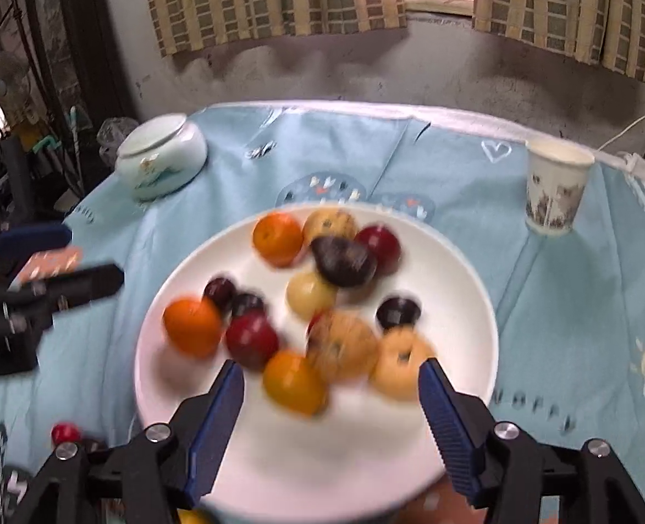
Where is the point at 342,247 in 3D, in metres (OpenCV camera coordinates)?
(0.014, -0.010, 0.229)

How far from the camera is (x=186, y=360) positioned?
23.4cm

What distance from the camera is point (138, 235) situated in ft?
1.17

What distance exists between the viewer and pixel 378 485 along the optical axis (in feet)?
0.49

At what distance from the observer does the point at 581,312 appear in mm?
212

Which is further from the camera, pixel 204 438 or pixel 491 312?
pixel 491 312

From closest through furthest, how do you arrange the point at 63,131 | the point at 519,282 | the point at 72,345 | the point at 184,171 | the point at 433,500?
the point at 433,500 → the point at 519,282 → the point at 72,345 → the point at 184,171 → the point at 63,131

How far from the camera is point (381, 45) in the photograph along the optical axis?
0.81m

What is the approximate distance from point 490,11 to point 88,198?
34.95 inches

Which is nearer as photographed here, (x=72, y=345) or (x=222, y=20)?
(x=72, y=345)

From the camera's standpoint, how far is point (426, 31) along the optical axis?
28.65 inches

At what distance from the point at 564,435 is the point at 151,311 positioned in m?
0.31

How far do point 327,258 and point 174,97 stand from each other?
1379 millimetres

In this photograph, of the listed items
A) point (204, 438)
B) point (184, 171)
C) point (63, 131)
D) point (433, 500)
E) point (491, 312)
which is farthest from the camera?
point (63, 131)

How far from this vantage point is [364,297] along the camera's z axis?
0.26 metres

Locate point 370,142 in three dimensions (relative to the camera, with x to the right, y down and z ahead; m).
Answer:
(0.063, -0.159, 0.425)

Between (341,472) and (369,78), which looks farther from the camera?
(369,78)

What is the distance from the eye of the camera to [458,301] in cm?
22.5

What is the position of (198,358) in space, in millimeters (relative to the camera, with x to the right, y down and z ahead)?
(-94, 72, 236)

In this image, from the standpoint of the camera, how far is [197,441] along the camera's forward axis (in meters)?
0.07

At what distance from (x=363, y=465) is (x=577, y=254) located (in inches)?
10.34

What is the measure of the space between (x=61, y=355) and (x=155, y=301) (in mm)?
148

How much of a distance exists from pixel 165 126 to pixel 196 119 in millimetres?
232
